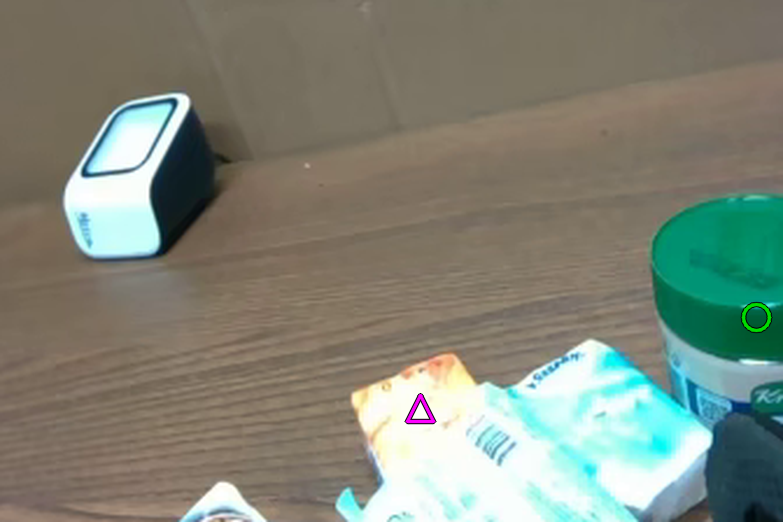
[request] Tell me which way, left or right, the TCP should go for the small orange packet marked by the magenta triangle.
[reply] right
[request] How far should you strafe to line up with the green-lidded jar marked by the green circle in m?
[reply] 0.127 to the right
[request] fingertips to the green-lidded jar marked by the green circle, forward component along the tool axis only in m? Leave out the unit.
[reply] 0.123
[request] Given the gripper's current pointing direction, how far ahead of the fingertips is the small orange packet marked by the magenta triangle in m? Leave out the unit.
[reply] 0.161
